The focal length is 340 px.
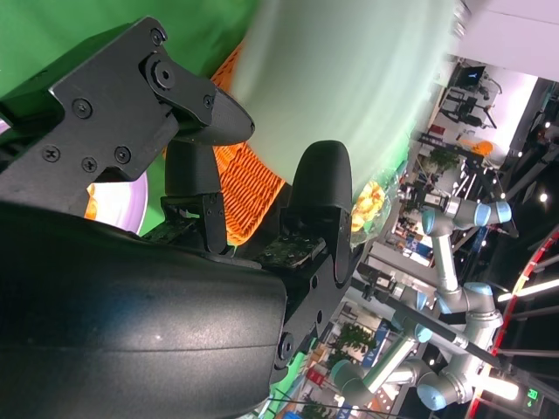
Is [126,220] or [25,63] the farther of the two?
[126,220]

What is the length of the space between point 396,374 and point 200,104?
1.765 meters

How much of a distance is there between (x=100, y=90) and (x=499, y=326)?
6.170 ft

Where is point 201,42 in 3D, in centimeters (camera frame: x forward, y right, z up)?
(38.4, -9.4, 19.0)

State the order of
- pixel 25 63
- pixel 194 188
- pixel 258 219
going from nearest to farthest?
1. pixel 194 188
2. pixel 25 63
3. pixel 258 219

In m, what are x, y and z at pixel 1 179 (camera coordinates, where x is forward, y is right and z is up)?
(0.050, -0.042, 0.004)

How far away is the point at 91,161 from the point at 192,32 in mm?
362

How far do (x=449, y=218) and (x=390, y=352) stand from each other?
1.913 feet

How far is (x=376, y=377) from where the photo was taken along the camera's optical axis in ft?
4.501

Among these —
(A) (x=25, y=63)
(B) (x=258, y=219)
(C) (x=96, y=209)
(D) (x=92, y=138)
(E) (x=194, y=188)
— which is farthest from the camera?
(B) (x=258, y=219)

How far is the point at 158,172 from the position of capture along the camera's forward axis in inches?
15.54

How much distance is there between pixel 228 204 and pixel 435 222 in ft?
3.881

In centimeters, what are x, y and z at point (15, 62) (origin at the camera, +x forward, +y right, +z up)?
(23.6, -18.9, 10.3)

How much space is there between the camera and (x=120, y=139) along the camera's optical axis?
0.066m

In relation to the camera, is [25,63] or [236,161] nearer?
[25,63]

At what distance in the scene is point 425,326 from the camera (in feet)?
2.886

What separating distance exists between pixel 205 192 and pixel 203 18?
12.90 inches

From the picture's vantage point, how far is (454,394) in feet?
5.119

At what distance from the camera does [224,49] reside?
0.424m

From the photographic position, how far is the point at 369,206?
107.1 centimetres

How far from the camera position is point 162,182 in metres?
0.407

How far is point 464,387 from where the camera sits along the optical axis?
1.569 metres

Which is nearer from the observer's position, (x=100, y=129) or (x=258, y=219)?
(x=100, y=129)
